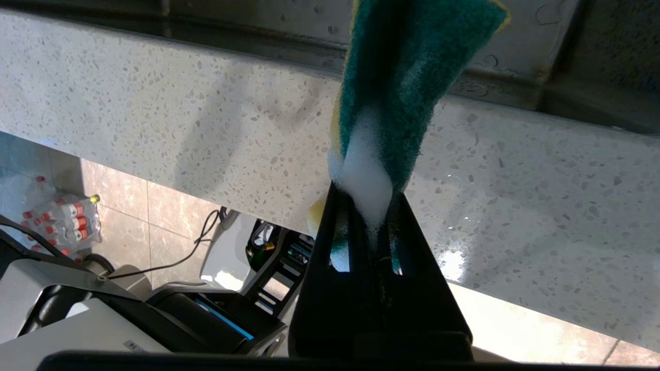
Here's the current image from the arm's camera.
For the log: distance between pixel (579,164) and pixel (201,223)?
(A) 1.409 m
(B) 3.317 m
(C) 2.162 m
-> A
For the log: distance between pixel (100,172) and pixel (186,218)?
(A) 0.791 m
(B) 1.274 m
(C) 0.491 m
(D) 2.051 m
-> C
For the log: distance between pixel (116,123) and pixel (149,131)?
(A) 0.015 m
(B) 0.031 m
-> B
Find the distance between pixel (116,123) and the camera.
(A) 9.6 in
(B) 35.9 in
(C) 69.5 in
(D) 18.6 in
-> A
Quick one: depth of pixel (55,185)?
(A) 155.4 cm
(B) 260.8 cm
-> A
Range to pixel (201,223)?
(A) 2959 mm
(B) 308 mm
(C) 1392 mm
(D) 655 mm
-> C
